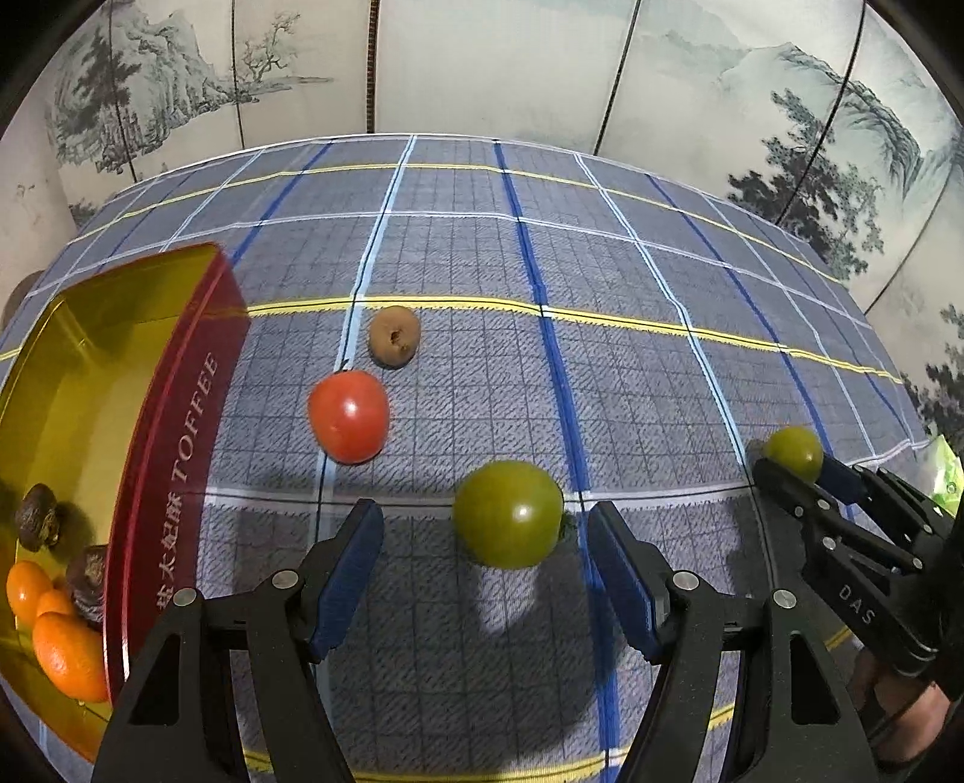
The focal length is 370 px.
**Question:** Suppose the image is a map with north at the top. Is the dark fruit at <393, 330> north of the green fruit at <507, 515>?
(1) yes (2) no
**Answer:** 1

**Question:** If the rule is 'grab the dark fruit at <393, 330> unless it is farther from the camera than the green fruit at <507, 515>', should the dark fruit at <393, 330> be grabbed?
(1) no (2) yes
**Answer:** 1

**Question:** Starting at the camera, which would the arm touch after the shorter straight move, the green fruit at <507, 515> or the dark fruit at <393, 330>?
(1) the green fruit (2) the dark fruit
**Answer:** 1

